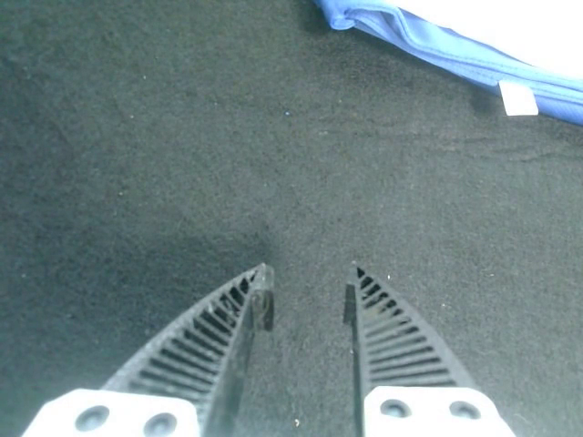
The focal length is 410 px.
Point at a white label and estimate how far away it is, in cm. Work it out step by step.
Location: (519, 99)
Edge pixels: (502, 102), (533, 94)
Size in the image = sqrt((533 - 502)^2 + (102 - 94)^2) = 32 px
Physical size: about 1.7 cm
Distance = focal length * physical size / size in the image = 410 * 1.7 / 32 = 21.8 cm
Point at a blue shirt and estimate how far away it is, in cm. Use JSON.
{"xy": [428, 37], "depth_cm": 19.4}
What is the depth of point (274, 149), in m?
0.187
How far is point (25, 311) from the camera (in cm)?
14.7
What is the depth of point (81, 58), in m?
0.183
